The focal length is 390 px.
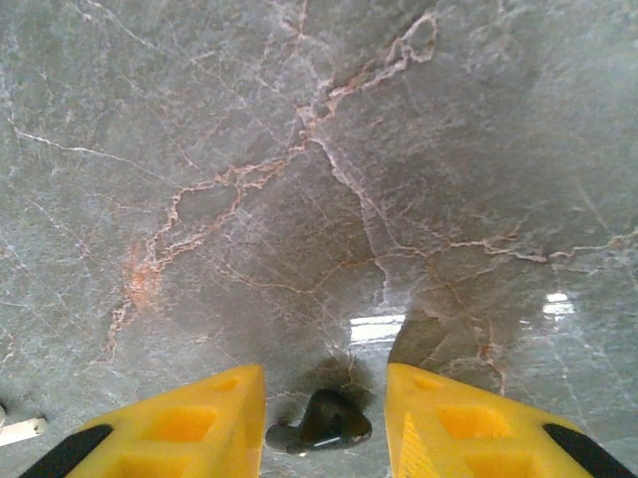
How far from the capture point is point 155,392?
0.12 metres

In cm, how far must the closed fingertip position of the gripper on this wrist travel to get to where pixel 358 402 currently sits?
1.2

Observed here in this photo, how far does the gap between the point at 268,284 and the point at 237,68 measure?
4.6 cm

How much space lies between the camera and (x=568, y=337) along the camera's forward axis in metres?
0.08

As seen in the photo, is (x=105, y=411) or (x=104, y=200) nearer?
(x=104, y=200)

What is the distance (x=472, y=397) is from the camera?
0.238ft

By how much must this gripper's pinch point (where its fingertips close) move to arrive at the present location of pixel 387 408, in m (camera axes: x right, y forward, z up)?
(0.014, -0.005, -0.004)

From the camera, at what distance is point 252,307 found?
9.4 centimetres

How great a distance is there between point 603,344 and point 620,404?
0.02 metres

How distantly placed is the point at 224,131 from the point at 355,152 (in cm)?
2.6

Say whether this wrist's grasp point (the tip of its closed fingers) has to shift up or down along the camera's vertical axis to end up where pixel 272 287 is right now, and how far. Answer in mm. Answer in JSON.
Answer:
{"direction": "up", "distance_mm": 23}

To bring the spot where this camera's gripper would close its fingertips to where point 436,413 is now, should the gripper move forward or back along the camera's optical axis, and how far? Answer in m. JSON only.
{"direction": "back", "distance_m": 0.025}

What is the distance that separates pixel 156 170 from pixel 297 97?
0.04 metres

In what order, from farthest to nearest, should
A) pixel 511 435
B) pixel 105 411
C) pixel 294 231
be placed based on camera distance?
1. pixel 105 411
2. pixel 294 231
3. pixel 511 435

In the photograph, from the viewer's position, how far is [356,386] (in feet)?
0.32

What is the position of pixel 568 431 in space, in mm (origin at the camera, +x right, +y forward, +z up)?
(39, 61, -31)

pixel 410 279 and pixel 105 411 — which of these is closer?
pixel 410 279

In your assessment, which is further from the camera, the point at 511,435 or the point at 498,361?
the point at 498,361

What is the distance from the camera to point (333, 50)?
65 millimetres

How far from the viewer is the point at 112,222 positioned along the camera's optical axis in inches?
3.71

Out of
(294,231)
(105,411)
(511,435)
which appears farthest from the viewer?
(105,411)

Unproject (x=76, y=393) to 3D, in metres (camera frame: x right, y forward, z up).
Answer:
(-0.083, 0.130, -0.053)

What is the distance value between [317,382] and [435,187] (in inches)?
2.29

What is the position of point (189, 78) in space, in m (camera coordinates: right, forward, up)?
(-0.025, 0.074, 0.030)

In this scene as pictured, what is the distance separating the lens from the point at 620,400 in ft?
0.26

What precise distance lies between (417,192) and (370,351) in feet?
0.13

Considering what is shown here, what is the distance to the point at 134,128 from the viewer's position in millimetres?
82
